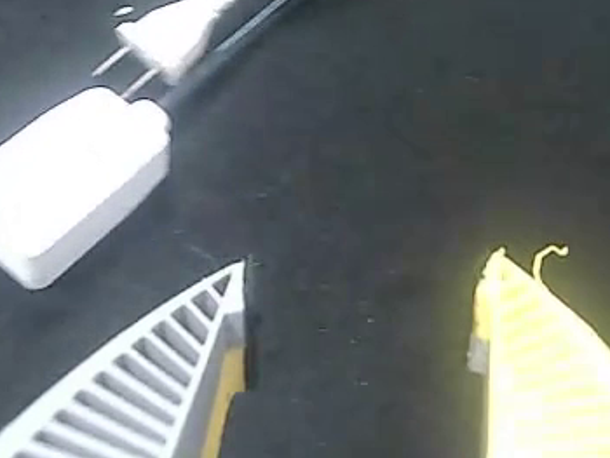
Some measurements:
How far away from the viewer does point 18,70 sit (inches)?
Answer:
9.5 inches
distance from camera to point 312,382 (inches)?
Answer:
8.0 inches
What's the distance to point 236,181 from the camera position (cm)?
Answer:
23.1 centimetres
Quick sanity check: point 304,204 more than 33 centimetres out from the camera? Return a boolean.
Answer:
false
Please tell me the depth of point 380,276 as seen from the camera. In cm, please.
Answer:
22.2 centimetres
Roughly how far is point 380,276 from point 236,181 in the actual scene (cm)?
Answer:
5.0 centimetres
